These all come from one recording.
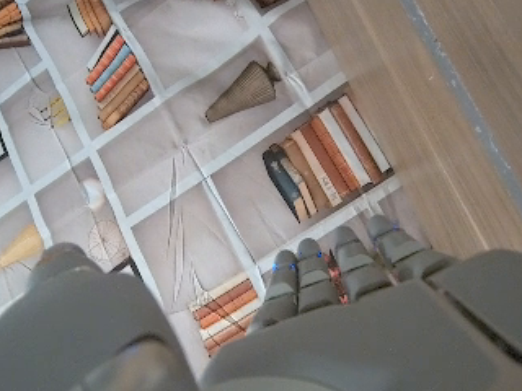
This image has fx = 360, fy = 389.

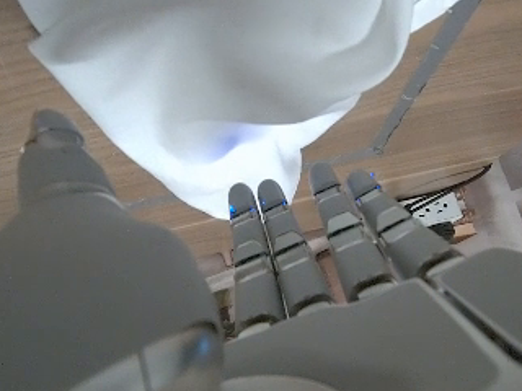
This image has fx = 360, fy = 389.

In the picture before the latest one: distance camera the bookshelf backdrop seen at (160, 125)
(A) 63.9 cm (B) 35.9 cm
A
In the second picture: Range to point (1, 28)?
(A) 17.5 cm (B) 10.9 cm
A
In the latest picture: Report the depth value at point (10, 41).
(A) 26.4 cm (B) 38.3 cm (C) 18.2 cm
C
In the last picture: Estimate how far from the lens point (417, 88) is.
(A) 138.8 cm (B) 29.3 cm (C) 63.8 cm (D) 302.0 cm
B
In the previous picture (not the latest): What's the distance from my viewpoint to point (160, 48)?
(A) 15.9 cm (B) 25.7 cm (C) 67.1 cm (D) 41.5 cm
C
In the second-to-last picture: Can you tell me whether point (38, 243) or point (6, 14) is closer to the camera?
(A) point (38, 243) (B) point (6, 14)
A
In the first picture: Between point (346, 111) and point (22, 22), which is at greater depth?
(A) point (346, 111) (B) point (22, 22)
B
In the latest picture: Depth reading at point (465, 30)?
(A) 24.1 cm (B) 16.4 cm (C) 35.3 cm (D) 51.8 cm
A
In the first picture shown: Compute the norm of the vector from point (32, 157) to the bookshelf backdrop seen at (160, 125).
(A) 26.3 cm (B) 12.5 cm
A
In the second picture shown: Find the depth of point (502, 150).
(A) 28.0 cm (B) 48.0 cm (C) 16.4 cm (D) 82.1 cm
B
